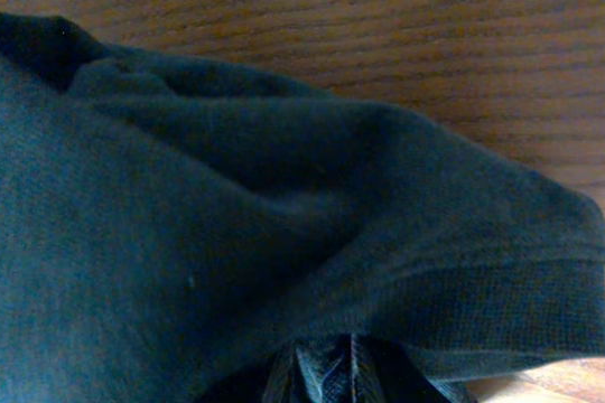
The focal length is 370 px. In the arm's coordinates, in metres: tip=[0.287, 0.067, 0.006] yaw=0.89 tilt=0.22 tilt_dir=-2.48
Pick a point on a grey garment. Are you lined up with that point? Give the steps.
Grey garment: pixel (226, 216)
Going straight down, the gripper lands at: (323, 333)
Gap right in the picture ~ -0.021 m
Gap up in the picture ~ 0.033 m
Picture right, in the arm's axes = (cos(yaw), sin(yaw)) = (cos(0.89), sin(0.89)) = (0.629, 0.777)
Picture up, in the arm's axes = (-sin(yaw), cos(yaw)) = (-0.777, 0.629)
Move = gap right * picture right + gap up * picture up = -0.021 * (0.629, 0.777) + 0.033 * (-0.777, 0.629) = (-0.039, 0.004) m
Target = tip + move = (0.287, 0.067) + (-0.039, 0.004) = (0.248, 0.071) m
Length of the move = sqrt((-0.039)**2 + 0.004**2) = 0.039 m
Lined up (within 0.02 m)? 0.039 >= 0.02, so no
